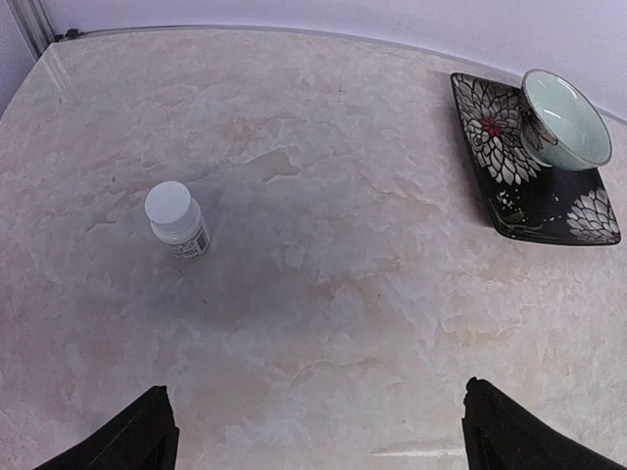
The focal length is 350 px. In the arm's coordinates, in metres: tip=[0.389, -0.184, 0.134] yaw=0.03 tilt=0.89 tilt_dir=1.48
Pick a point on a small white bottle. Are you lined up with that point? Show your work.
Small white bottle: pixel (177, 220)
Spot straight below the gripper: (290, 394)
Offset right in the picture: about -0.068 m
Offset up in the picture: about 0.093 m
Picture right, in the arm's axes = (cos(yaw), sin(yaw)) = (cos(0.03), sin(0.03)) = (1.000, 0.030)
Picture up, in the arm's axes = (-sin(yaw), cos(yaw)) = (-0.030, 1.000)
Move = offset right * picture right + offset up * picture up = -0.068 * (1.000, 0.030) + 0.093 * (-0.030, 1.000) = (-0.071, 0.091) m
Target = tip + move = (0.389, -0.184) + (-0.071, 0.091) = (0.318, -0.093) m
Distance to move = sqrt((-0.071)^2 + 0.091^2) = 0.115 m
Lined up (within 0.02 m)? 0.115 >= 0.02, so no
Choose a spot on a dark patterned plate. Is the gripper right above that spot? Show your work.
Dark patterned plate: pixel (541, 205)
Spot straight below the gripper: (290, 394)
Offset right in the picture: about 0.238 m
Offset up in the picture: about 0.147 m
Picture right, in the arm's axes = (cos(yaw), sin(yaw)) = (cos(0.03), sin(0.03)) = (1.000, 0.030)
Picture up, in the arm's axes = (-sin(yaw), cos(yaw)) = (-0.030, 1.000)
Move = offset right * picture right + offset up * picture up = 0.238 * (1.000, 0.030) + 0.147 * (-0.030, 1.000) = (0.234, 0.154) m
Target = tip + move = (0.389, -0.184) + (0.234, 0.154) = (0.623, -0.030) m
Distance to move = sqrt(0.234^2 + 0.154^2) = 0.280 m
Lined up (within 0.02 m)? 0.280 >= 0.02, so no
